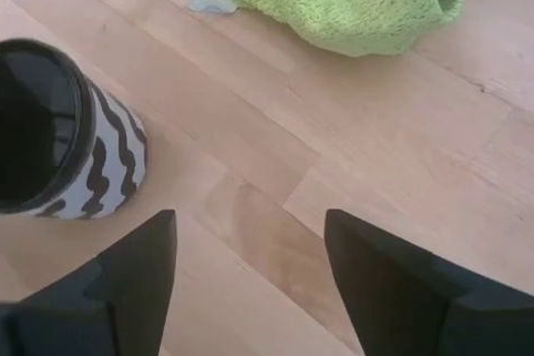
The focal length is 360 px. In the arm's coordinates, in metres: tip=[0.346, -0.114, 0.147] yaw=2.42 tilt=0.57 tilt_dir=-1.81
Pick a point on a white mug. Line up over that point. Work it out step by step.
White mug: pixel (40, 133)
Going straight down, the gripper lands at: (293, 224)
Error right in the image ~ -0.129 m
Error up in the image ~ 0.051 m
Image right, in the arm's axes = (cos(yaw), sin(yaw)) = (cos(2.42), sin(2.42)) = (-0.751, 0.661)
Image up, in the arm's axes = (-sin(yaw), cos(yaw)) = (-0.661, -0.751)
Move = error right * image right + error up * image up = -0.129 * (-0.751, 0.661) + 0.051 * (-0.661, -0.751) = (0.063, -0.124) m
Goal = tip + move = (0.346, -0.114) + (0.063, -0.124) = (0.409, -0.238) m
Length of the move = sqrt(0.063**2 + (-0.124)**2) = 0.139 m
Lined up before the move (within 0.02 m)? 0.139 >= 0.02, so no
